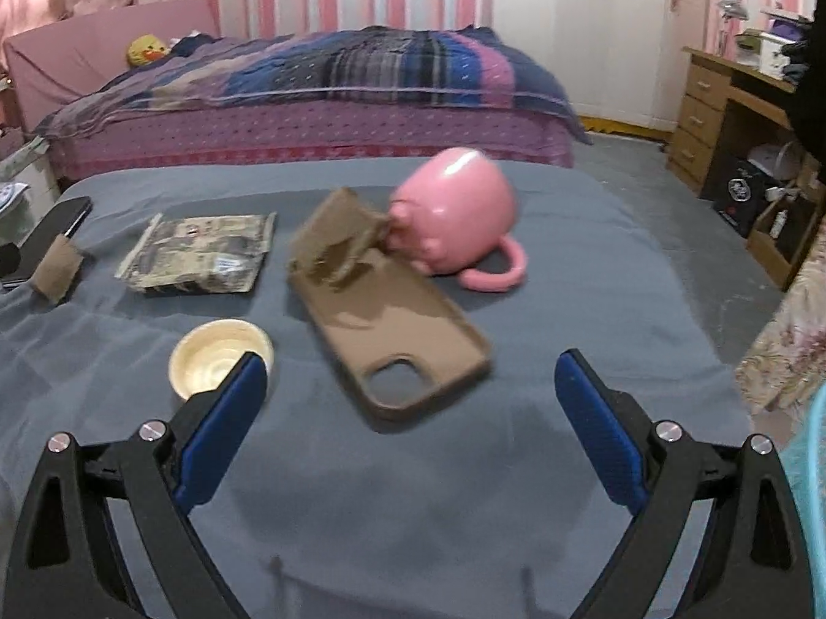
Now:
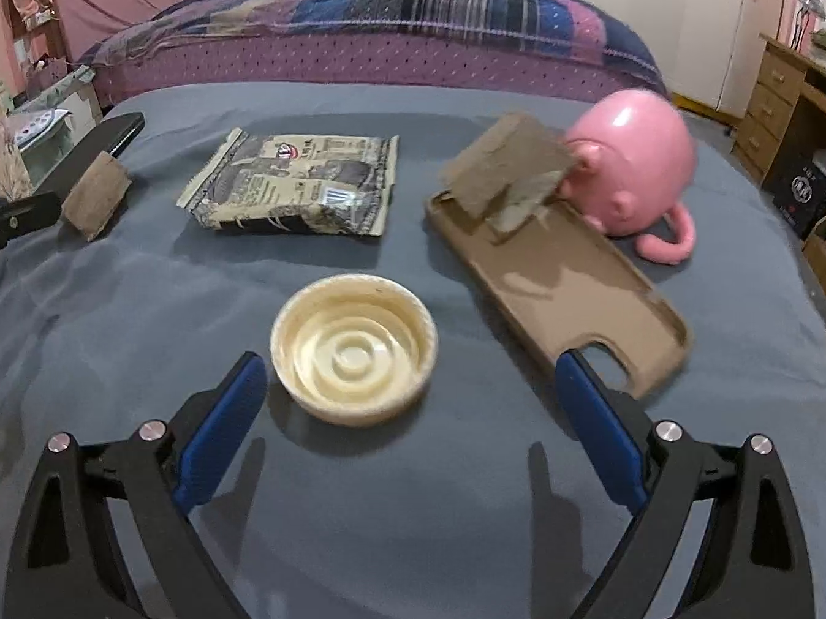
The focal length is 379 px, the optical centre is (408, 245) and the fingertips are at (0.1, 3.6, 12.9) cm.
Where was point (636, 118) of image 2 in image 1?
[452, 174]
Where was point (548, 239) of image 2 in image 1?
[381, 283]
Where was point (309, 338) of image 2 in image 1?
[196, 364]
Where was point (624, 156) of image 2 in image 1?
[430, 210]
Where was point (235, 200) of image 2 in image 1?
[156, 271]
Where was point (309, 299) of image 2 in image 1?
[195, 338]
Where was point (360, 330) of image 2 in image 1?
[229, 357]
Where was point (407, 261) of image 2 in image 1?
[270, 307]
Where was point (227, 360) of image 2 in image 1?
[153, 384]
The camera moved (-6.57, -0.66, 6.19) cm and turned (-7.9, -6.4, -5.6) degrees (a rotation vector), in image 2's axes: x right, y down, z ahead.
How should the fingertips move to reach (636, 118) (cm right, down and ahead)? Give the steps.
Match in image 1: (452, 174)
Lens distortion: too large to triangulate
Depth ≈ 16.6 cm
Right of the camera ≈ 12.2 cm
Down from the camera ≈ -6.8 cm
From the fingertips = (right, down, depth) - fingertips = (12.2, -6.8, 16.6) - (0.1, 3.6, 12.9) = (12.1, -10.4, 3.7) cm
If I closed now, would that point be between the fingertips? no
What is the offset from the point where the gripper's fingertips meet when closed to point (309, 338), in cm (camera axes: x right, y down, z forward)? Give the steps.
Match in image 1: (196, 364)
Lens distortion: too large to triangulate
Depth ≈ 13.9 cm
Right of the camera ≈ -3.8 cm
Down from the camera ≈ 3.6 cm
From the fingertips = (right, down, depth) - fingertips = (-3.8, 3.6, 13.9) - (0.1, 3.6, 12.9) = (-3.9, 0.0, 1.0) cm
If I closed now, would that point be between the fingertips? maybe
